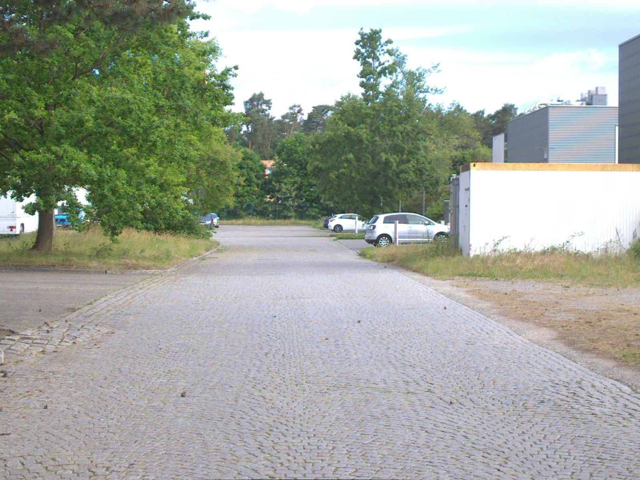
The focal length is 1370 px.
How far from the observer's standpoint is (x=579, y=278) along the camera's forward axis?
3006 centimetres

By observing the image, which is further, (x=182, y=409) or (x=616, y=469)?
(x=182, y=409)

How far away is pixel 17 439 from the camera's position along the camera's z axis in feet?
29.9

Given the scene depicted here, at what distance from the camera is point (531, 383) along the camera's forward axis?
1228cm

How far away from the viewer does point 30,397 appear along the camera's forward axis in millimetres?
11306

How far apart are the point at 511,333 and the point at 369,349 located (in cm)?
294

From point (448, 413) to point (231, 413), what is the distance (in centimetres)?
166

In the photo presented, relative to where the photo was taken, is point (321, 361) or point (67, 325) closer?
point (321, 361)

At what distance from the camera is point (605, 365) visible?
1390cm

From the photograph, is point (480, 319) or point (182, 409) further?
point (480, 319)

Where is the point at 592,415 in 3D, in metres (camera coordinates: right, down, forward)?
(2.04, 1.31, 10.31)

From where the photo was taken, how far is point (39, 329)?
16712 millimetres

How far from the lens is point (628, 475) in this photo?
322 inches

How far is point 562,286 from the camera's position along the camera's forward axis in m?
27.6

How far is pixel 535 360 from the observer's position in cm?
1423

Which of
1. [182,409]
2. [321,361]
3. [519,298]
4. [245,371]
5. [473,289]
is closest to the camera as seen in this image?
[182,409]

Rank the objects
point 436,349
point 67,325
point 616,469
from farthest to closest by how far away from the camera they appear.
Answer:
point 67,325, point 436,349, point 616,469

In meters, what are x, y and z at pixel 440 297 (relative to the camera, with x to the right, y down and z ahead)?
(2.15, 1.02, 24.55)

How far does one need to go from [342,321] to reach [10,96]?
18183 millimetres

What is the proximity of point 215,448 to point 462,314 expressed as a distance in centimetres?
1175

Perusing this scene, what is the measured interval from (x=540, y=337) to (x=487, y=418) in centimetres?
694

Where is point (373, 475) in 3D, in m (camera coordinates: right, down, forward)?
(0.31, 1.36, 7.97)

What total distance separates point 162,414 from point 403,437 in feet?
6.56
